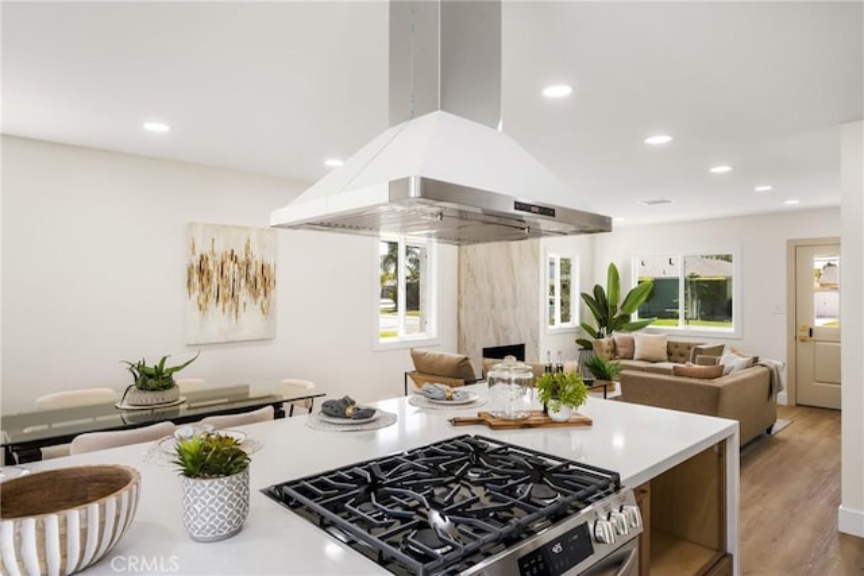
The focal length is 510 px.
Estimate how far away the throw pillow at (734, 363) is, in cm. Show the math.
Opposite edges: (723, 371), (753, 360)
Physical size ≈ 30.7 cm
Size in the image = √((753 - 723)² + (371 - 360)²) = 32 px
Distance = focal length · physical size / size in the image = 510 · 30.7 / 32 = 489.3 cm
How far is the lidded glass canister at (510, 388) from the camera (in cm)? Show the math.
Opposite edges: (510, 356), (510, 420)
Physical size ≈ 27.4 cm
Size in the image = 420 - 356 = 64 px
Distance = focal length · physical size / size in the image = 510 · 27.4 / 64 = 218.3 cm
